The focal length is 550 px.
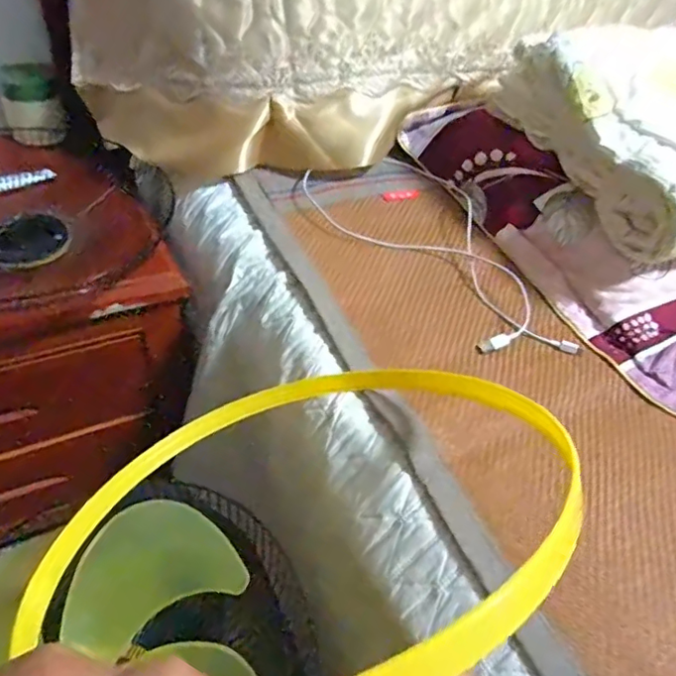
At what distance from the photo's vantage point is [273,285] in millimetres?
591

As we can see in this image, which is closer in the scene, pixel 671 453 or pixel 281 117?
pixel 671 453

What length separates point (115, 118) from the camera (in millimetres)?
708

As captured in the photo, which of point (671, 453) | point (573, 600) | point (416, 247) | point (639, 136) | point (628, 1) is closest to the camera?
point (573, 600)

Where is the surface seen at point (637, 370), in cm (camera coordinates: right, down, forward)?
(29.9, 3.2, 54.9)

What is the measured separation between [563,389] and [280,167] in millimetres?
421

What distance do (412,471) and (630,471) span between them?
0.619 feet

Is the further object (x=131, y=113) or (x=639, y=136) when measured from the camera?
(x=131, y=113)

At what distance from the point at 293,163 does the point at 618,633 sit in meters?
0.58

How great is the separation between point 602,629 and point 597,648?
13mm

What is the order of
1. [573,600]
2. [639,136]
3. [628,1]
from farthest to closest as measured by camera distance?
[628,1]
[639,136]
[573,600]

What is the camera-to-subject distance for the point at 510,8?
2.345 feet

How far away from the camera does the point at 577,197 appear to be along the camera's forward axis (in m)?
0.63

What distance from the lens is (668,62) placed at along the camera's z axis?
0.73 meters

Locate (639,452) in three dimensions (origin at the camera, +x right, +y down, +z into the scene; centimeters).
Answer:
(26.7, 10.1, 48.7)

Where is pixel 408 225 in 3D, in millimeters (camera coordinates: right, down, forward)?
(87, -138, 673)

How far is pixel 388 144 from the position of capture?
726 millimetres

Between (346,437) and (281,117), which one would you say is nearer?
(346,437)

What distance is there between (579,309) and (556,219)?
108 millimetres

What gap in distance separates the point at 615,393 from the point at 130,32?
0.67 metres

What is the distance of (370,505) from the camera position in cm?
46.3

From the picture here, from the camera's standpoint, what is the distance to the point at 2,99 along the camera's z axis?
0.78 meters

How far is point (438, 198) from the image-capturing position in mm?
715
